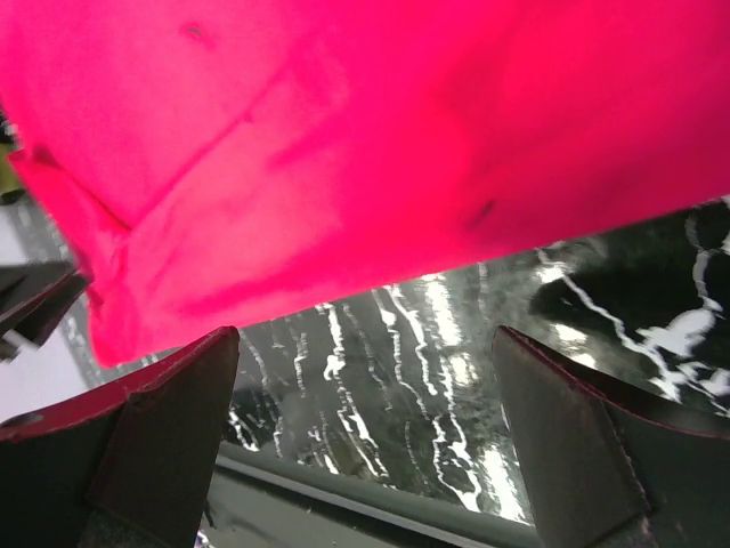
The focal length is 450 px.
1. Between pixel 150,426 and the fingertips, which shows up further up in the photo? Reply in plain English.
In the photo, the fingertips appear further up.
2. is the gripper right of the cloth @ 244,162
Yes.
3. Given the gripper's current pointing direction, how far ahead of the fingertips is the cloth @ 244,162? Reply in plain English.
Along the gripper's pointing direction, the cloth @ 244,162 lies ahead of the fingertips by 0.110 m.
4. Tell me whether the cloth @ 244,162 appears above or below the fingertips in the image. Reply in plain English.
In the image, the cloth @ 244,162 is above the fingertips.
